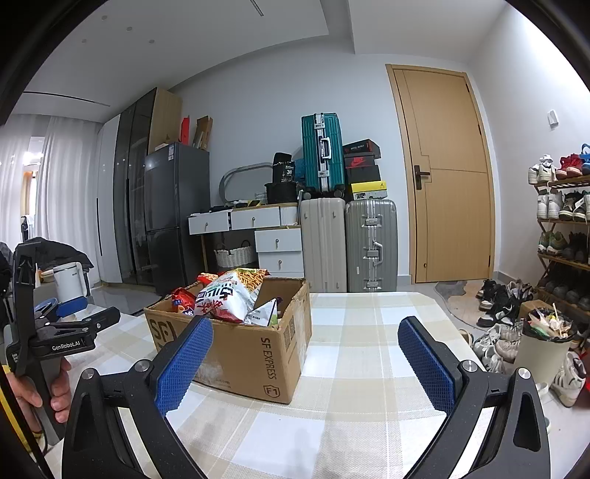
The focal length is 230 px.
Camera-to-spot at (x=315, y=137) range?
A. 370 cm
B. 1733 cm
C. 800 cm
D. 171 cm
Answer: D
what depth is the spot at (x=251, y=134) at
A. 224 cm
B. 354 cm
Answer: A
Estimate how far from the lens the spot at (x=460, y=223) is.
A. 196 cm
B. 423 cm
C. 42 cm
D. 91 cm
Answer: A
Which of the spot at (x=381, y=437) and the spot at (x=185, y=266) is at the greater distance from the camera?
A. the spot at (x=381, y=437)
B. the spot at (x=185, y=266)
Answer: B
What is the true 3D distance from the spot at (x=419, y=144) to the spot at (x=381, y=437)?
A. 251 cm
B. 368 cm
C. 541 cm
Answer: A
